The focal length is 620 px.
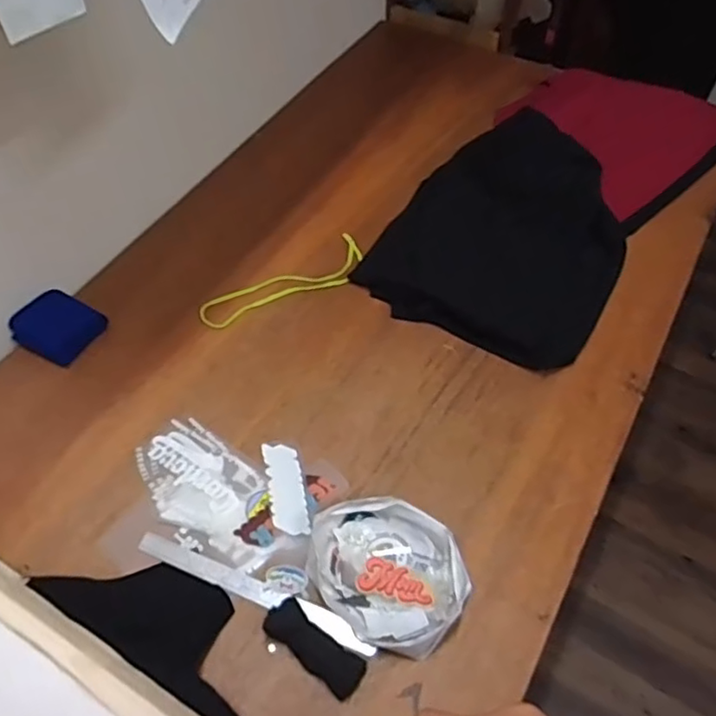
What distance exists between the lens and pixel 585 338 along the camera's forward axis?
101.0 centimetres

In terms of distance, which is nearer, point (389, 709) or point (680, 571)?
point (389, 709)

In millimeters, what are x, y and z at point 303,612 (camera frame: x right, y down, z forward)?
(-68, 316, 758)

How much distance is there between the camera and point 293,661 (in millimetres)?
723

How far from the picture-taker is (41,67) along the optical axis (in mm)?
942

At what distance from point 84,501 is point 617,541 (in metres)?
1.324

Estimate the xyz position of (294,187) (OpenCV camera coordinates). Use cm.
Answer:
(-12.9, -34.3, 124.7)

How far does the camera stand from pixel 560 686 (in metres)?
1.408

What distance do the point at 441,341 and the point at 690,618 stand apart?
43.32 inches

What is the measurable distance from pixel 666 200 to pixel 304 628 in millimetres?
956

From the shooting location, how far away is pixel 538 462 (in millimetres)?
887

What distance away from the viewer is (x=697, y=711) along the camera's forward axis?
1.434m

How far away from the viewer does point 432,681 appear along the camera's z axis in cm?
72.2

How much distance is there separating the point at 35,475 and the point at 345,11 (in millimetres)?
1248

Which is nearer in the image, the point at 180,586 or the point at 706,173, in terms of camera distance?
the point at 180,586

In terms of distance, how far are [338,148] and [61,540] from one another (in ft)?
3.041

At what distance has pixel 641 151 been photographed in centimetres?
134.2

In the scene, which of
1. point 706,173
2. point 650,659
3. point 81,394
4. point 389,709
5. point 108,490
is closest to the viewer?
point 389,709

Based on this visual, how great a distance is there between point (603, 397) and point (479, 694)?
46.6cm

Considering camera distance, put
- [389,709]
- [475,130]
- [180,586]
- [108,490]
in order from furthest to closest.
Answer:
[475,130], [108,490], [180,586], [389,709]

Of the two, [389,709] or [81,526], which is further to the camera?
[81,526]

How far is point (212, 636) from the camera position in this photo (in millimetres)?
751

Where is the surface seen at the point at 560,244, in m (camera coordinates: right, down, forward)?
(0.352, -0.197, 1.082)
